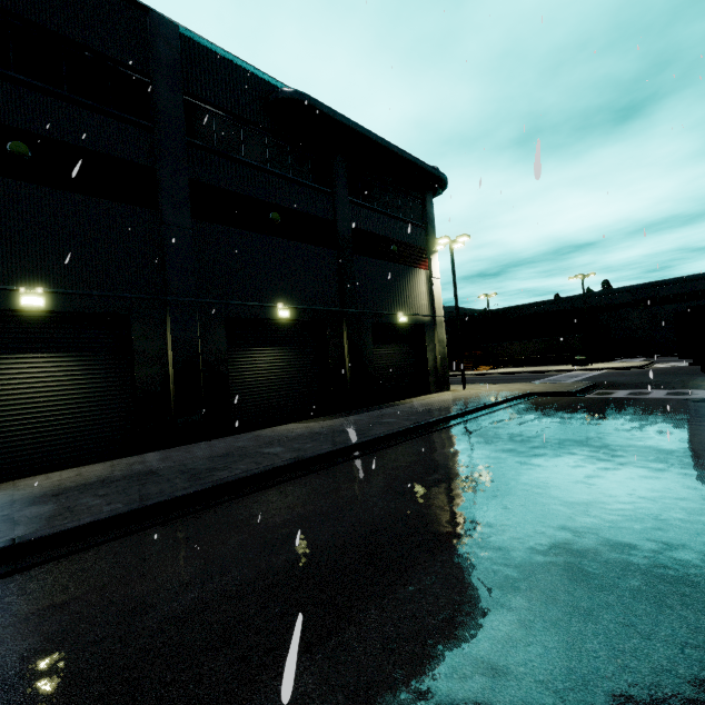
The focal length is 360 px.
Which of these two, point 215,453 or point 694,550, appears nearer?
point 694,550

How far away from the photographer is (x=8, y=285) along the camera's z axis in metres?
9.30

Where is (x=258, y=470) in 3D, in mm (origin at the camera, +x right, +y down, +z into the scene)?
(-2080, 2631, 7879)

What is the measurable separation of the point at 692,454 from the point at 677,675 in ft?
22.5

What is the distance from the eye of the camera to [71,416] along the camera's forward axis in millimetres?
10249

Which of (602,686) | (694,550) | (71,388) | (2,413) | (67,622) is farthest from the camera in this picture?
(71,388)

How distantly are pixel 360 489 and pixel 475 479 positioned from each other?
7.45ft

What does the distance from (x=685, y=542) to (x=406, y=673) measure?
3896mm

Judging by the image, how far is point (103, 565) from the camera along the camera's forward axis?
4.86 m

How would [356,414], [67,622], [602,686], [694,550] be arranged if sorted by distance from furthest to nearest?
[356,414] → [694,550] → [67,622] → [602,686]

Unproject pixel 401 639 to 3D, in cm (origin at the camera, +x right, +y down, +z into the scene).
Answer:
(44, 254, 314)

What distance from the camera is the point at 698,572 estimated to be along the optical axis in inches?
147

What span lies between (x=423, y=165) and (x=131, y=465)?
69.0 ft

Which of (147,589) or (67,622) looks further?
(147,589)

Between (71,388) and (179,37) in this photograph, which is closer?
(71,388)

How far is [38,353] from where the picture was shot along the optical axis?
32.3 ft

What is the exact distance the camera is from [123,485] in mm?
7695

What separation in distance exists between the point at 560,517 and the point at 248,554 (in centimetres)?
447

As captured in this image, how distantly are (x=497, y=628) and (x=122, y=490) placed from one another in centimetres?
730

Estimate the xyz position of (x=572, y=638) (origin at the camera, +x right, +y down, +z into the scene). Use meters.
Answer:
(1.85, 2.42, 3.01)

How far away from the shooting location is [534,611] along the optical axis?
3.36 meters

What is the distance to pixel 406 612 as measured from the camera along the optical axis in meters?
3.49

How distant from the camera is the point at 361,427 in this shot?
40.6 ft
